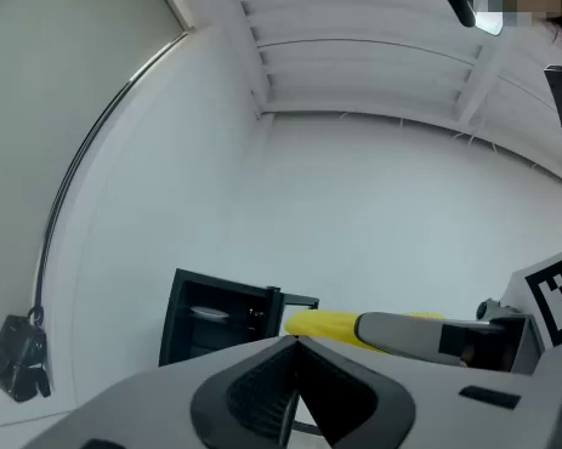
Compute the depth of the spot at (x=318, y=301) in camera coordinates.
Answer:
0.88 m
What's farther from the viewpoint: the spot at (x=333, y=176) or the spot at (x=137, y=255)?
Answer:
the spot at (x=333, y=176)
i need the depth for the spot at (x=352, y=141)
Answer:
1.58 m
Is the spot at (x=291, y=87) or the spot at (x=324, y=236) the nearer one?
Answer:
the spot at (x=324, y=236)
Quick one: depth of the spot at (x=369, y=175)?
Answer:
1.42 m
